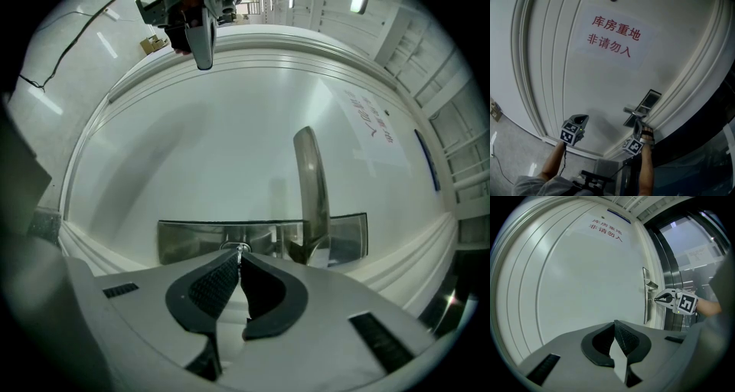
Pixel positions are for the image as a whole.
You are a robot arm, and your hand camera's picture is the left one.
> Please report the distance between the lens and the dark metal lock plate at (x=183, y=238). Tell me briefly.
Its depth is about 0.148 meters.
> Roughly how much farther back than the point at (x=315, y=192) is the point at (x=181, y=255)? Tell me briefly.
Something like 0.054 meters.
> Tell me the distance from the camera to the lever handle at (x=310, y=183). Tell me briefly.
Maybe 0.091 meters.
